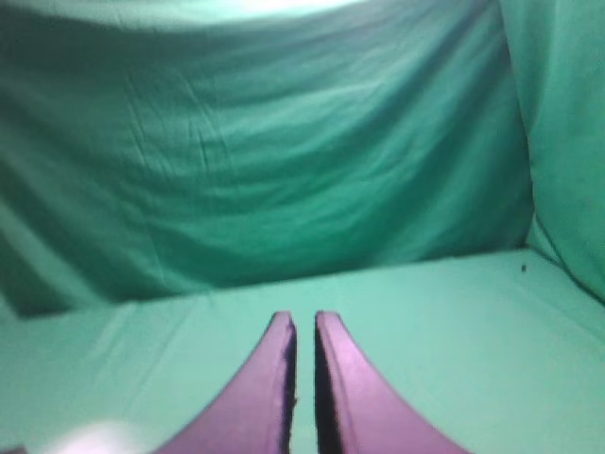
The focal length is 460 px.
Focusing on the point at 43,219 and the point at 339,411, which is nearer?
the point at 339,411

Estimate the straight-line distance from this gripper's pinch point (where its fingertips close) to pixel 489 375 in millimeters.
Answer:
383

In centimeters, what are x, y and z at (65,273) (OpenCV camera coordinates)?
(-41.3, 11.0, 80.8)

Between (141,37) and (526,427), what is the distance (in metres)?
0.66

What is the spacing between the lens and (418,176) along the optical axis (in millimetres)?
719

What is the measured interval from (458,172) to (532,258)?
16.3cm

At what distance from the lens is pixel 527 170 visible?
68.7 centimetres

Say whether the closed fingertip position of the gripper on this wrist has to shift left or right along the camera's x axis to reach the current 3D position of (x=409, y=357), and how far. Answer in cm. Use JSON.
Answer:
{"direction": "right", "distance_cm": 11.1}

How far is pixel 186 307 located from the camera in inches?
28.79

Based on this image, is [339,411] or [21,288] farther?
[21,288]

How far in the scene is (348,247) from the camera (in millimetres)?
759

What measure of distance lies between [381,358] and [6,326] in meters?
0.69

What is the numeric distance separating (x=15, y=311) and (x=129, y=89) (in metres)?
0.45

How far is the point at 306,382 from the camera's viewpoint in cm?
48.4

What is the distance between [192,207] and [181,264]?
0.344ft

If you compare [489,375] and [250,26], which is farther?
[250,26]

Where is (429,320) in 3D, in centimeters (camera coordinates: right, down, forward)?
(14.8, 13.0, 54.9)

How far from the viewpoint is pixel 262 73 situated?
68.7 centimetres

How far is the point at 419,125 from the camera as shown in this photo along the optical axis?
0.70 metres

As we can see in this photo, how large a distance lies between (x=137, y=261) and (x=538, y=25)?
2.262ft

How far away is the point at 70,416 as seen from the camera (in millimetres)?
515

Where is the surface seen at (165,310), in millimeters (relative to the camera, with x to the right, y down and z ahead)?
(-219, 159, 736)

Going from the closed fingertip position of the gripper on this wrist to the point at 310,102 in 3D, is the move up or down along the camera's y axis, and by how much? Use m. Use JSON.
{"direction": "up", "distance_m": 0.187}

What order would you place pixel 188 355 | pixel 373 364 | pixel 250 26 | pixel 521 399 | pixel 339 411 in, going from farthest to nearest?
pixel 250 26, pixel 188 355, pixel 373 364, pixel 521 399, pixel 339 411

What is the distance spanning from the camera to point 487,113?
27.03 inches

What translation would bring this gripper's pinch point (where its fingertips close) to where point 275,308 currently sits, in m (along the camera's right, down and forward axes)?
(-0.040, 0.116, 0.541)

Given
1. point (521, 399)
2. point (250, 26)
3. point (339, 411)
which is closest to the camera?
point (339, 411)
